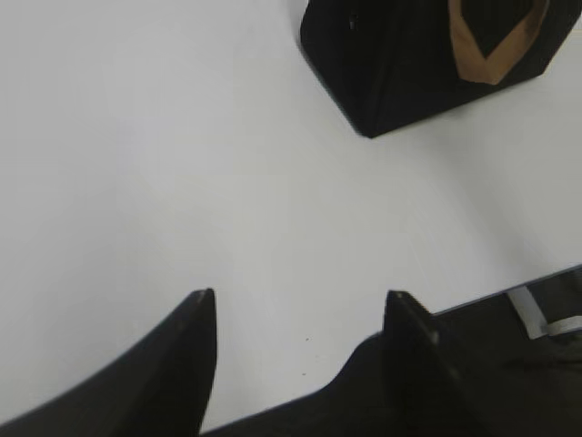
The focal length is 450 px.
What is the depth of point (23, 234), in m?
0.343
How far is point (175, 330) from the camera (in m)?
0.094
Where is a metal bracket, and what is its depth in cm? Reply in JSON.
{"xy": [532, 315], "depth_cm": 35.9}
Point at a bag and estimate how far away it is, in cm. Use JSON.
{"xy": [409, 64], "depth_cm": 37.9}
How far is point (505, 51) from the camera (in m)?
0.402
